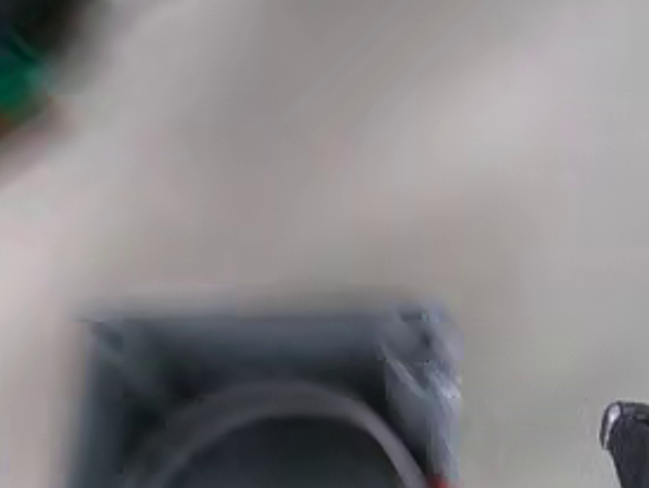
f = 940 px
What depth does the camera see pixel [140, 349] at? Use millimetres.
Around 179 mm.
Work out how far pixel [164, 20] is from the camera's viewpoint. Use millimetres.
Approximately 289 mm.
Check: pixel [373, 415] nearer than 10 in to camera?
Yep.
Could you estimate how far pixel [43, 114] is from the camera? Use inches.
I'd estimate 10.7 in.
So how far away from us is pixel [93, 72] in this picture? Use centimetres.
28.1 cm.
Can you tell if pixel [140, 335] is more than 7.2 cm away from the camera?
Yep.
